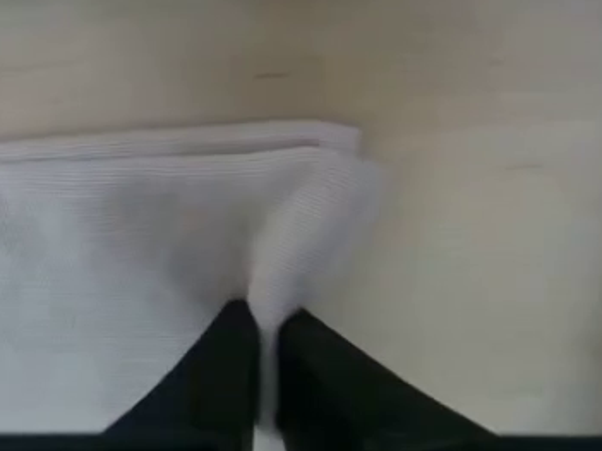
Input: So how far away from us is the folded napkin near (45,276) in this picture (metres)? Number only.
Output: 0.105
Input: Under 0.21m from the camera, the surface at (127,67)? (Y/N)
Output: Y.
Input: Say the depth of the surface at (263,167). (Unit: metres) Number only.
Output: 0.099
